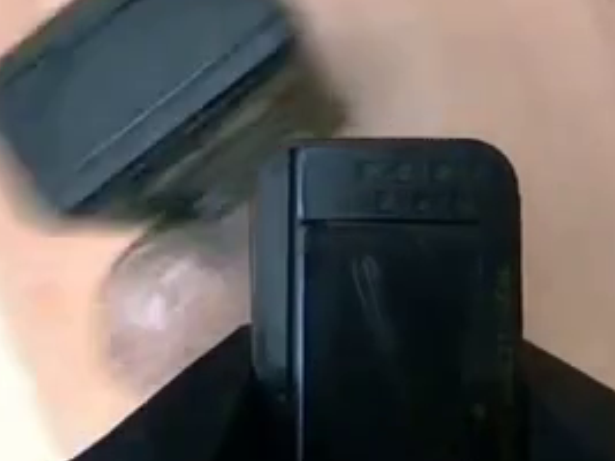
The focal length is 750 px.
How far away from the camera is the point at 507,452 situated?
0.08 metres

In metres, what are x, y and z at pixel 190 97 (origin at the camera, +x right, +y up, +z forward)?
(-0.019, 0.022, 0.122)

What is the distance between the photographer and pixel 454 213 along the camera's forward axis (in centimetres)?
7.9

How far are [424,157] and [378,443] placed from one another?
0.03 meters

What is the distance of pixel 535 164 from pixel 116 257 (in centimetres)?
11.6

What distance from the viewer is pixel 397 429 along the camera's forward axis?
3.02 inches

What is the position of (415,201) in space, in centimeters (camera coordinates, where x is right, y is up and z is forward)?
(1.1, 0.3, 7.9)

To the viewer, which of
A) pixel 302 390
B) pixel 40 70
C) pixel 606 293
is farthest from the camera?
pixel 606 293

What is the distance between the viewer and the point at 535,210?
7.57 inches

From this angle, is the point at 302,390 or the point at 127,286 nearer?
the point at 302,390

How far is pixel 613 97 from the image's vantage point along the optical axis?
0.19 m

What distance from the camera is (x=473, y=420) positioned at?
0.08 meters

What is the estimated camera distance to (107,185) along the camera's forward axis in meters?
0.12

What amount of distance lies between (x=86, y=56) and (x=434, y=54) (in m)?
0.10

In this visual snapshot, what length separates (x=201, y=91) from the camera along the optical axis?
122 millimetres

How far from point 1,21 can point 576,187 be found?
167mm

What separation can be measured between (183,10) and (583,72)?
114 millimetres

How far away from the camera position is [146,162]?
0.12 metres

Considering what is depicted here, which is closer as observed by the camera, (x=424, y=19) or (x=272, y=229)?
(x=272, y=229)

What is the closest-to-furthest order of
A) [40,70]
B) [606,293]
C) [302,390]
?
[302,390] < [40,70] < [606,293]

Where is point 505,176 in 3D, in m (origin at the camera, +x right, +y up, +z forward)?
(0.021, 0.006, 0.080)

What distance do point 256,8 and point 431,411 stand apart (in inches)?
2.86

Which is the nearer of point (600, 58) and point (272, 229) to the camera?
point (272, 229)
